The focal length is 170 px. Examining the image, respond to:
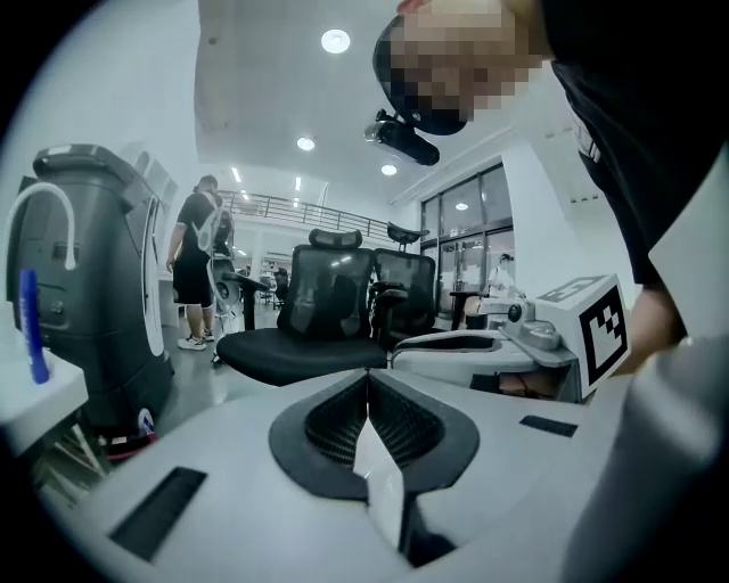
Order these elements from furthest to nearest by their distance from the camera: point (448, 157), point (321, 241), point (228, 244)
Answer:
point (448, 157), point (228, 244), point (321, 241)

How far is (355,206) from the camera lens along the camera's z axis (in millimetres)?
6263

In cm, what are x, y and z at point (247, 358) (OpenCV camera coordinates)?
(-30.5, 17.6, 37.9)

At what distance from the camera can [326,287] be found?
0.96 metres

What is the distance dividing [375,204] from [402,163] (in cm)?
195.5

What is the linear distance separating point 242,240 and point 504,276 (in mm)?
7016

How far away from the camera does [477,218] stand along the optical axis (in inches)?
163.11

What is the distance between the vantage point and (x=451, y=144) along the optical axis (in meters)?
3.76

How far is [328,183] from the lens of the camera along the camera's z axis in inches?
239.80

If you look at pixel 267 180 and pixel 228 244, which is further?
pixel 267 180

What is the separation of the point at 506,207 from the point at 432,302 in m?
4.27

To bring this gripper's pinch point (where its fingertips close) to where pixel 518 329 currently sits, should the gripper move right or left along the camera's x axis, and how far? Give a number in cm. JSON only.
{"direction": "right", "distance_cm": 13.4}

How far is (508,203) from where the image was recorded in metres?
3.30

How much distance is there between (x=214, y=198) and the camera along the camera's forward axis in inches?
42.78

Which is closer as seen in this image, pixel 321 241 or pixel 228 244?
pixel 321 241

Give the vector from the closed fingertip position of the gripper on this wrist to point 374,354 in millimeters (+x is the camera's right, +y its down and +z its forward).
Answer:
(16, 128, 356)

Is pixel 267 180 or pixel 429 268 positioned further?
pixel 267 180

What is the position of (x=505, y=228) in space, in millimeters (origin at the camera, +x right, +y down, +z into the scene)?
(3438, -1531, 3445)

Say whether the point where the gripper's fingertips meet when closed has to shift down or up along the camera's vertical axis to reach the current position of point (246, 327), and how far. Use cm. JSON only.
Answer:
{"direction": "down", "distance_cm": 9.6}

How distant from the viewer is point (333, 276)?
99.4cm

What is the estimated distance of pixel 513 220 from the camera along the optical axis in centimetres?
299.8

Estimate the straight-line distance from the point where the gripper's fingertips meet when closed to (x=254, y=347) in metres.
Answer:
0.47

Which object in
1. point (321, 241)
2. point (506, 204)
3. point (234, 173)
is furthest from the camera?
point (234, 173)

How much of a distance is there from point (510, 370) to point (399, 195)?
290.08 inches

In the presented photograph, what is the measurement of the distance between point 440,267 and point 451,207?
199.2cm

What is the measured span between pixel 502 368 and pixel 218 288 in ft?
6.04

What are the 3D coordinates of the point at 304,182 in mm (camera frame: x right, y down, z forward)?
(-2389, -4217, 5915)
